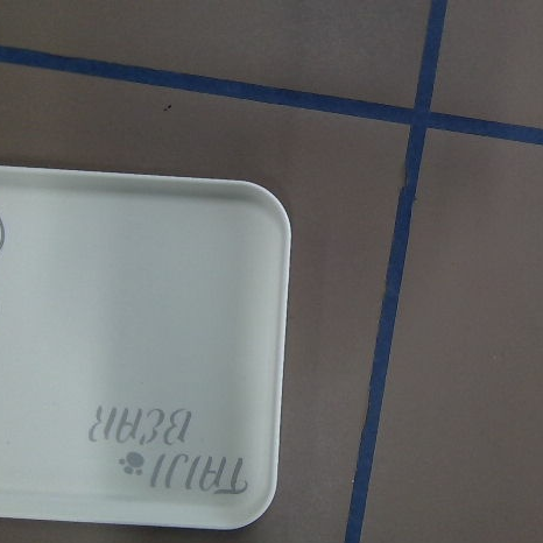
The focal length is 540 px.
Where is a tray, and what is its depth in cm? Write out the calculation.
Position in the image: (117, 302)
Opposite edges: (100, 521), (120, 174)
Size in the image = sqrt((120 - 100)^2 + (521 - 174)^2) = 348 px
Actual size: about 22.6 cm
Depth = focal length * actual size / size in the image = 540 * 22.6 / 348 = 35.1 cm
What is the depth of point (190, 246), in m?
0.345
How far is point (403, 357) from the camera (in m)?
0.355
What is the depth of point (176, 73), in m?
0.339
